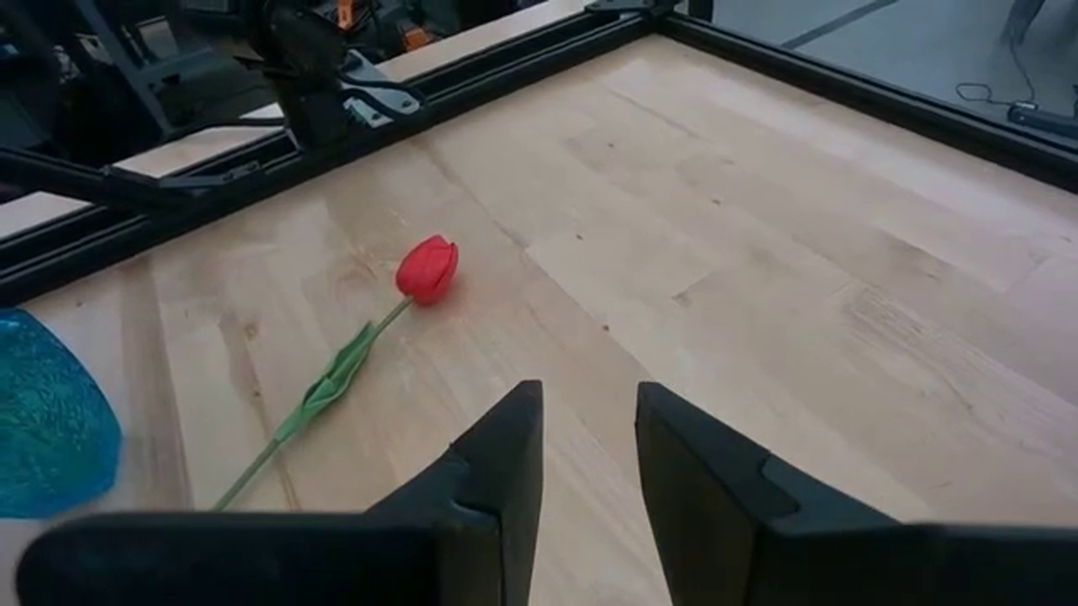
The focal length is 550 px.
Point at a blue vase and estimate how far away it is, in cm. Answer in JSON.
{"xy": [41, 428], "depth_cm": 25.5}
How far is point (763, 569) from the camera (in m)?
0.057
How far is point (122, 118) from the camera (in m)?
2.343
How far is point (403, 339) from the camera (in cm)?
33.8
